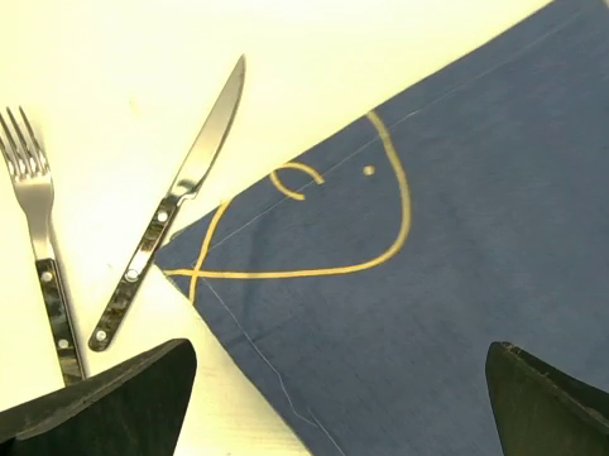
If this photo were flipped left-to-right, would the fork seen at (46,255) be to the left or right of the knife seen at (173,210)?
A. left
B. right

B

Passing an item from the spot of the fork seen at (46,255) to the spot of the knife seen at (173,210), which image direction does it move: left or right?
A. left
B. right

B

